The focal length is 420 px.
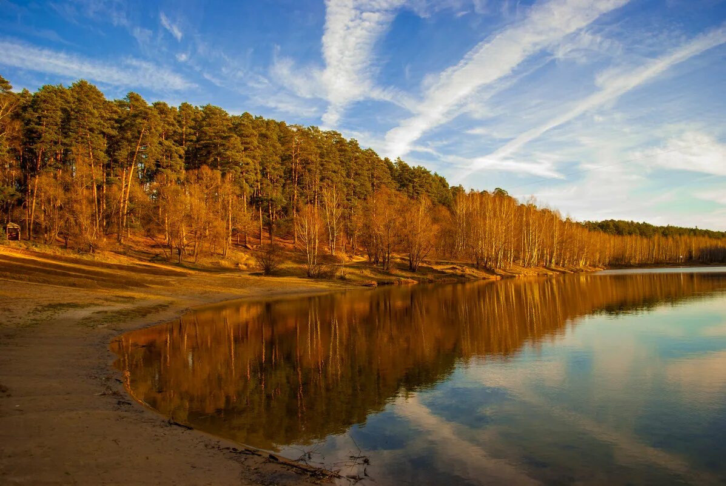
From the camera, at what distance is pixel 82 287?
3098 cm

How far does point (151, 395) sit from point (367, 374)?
691 centimetres

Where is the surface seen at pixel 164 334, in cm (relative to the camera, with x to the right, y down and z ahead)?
(-1047, 483, 2236)

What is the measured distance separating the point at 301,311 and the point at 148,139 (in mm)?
43597

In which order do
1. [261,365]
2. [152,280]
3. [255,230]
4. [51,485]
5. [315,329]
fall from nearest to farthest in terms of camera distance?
[51,485]
[261,365]
[315,329]
[152,280]
[255,230]

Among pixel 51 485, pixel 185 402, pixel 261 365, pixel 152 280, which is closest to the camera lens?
pixel 51 485

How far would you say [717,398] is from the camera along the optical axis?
476 inches

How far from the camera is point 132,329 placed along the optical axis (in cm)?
2259

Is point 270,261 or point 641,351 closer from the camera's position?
point 641,351

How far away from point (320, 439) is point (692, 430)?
343 inches

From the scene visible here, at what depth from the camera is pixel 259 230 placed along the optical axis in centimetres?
7875

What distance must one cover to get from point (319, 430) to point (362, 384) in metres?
4.02

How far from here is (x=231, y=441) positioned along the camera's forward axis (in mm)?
8938

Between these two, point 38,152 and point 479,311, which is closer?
point 479,311

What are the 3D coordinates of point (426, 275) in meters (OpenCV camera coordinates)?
(10.64, 5.37, 70.81)

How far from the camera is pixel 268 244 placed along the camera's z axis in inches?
2948

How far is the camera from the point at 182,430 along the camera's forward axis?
9.17m

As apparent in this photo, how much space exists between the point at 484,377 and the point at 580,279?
71.4 metres

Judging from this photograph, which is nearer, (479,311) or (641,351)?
(641,351)

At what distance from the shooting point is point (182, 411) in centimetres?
1106

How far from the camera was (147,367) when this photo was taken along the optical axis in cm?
1545

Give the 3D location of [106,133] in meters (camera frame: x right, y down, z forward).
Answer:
(-37.06, -15.77, 61.19)

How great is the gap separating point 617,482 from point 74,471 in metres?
9.15
